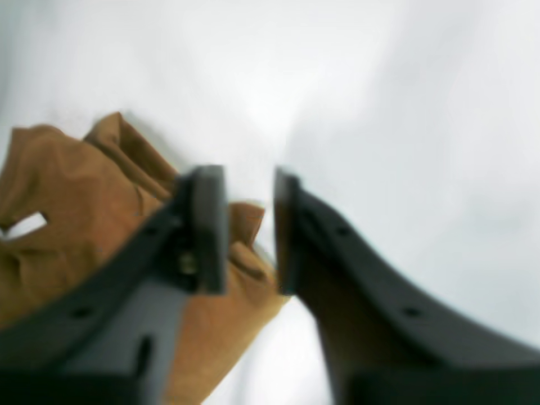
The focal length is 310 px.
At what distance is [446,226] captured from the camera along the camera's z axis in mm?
230

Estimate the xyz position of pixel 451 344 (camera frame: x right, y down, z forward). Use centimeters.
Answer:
(2.9, 2.3, 5.1)

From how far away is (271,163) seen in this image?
0.268 metres

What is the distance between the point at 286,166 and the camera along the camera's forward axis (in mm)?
263

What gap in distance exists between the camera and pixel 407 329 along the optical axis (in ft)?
0.176

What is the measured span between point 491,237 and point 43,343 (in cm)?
25.8

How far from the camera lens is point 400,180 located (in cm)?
24.3

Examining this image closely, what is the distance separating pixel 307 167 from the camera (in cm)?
25.9

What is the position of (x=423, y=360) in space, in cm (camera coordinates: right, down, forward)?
(2.4, 2.5, 5.0)

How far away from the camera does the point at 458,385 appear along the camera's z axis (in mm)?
40

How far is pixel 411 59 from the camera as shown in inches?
10.28

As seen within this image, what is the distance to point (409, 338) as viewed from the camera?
52mm

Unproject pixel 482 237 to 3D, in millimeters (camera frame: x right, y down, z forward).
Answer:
(146, 24, 224)
